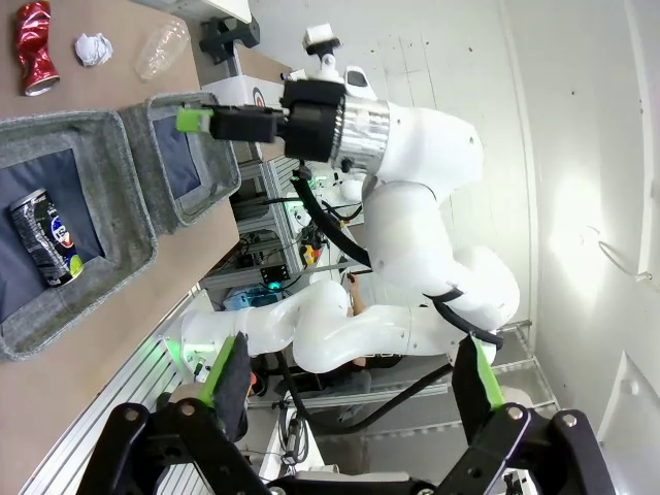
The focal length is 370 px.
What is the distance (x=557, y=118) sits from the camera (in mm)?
2394

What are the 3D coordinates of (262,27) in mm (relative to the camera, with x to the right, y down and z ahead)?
(-670, -2133, 3064)

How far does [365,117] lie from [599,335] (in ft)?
9.203

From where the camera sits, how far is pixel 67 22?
15.24 inches

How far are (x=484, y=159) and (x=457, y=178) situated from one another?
310.2cm

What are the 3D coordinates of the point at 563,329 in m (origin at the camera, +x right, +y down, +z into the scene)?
(2.061, 0.686, 2.872)

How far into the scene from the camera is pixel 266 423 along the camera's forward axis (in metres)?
1.096

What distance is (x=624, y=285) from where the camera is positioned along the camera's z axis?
1896mm

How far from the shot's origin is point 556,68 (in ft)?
7.194

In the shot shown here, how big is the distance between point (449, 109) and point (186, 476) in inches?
128.44

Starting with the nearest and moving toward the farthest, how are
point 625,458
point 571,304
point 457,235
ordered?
point 625,458
point 571,304
point 457,235

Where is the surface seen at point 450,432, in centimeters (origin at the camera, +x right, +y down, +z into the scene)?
(100.2, 154.2, 285.8)

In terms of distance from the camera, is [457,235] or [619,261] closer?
[619,261]

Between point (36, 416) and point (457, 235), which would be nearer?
point (36, 416)

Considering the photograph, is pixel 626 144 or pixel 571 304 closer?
pixel 626 144

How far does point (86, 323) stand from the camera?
0.417m

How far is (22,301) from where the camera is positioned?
315mm

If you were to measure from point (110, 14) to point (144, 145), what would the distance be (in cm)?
29.0

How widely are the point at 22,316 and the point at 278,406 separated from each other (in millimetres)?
922

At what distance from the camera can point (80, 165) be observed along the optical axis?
1.415 feet

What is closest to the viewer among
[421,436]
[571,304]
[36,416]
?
[36,416]

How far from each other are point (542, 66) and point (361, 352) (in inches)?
111.58

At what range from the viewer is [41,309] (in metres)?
0.341
